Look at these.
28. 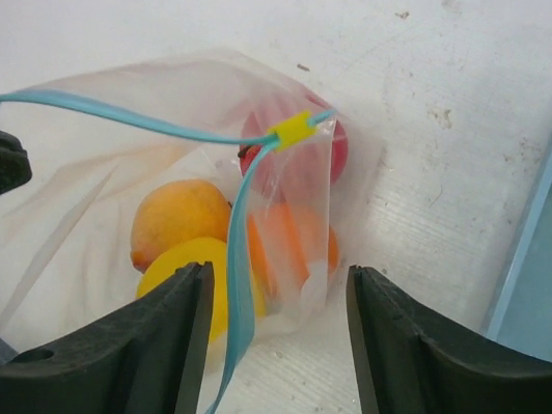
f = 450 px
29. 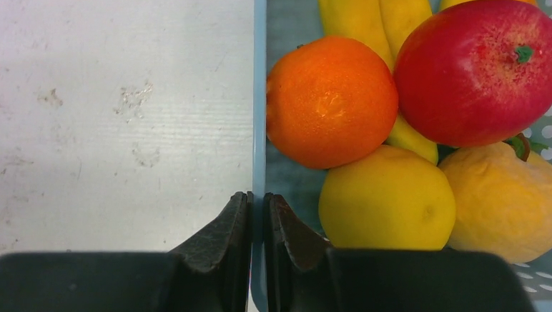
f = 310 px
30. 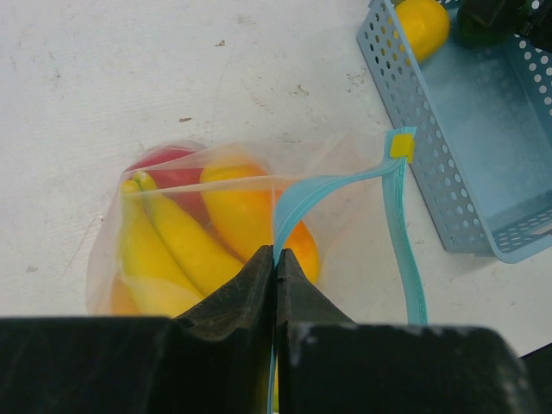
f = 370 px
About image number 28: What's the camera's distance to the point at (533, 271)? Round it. 31 centimeters
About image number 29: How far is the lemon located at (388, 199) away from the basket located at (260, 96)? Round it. 8 centimeters
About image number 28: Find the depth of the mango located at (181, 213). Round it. 30 centimeters
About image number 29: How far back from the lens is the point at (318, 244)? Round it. 8 centimeters
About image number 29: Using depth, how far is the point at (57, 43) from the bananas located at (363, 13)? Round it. 24 centimeters
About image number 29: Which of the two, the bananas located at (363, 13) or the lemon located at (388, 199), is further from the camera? the bananas
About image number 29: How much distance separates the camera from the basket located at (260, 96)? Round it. 14 centimeters
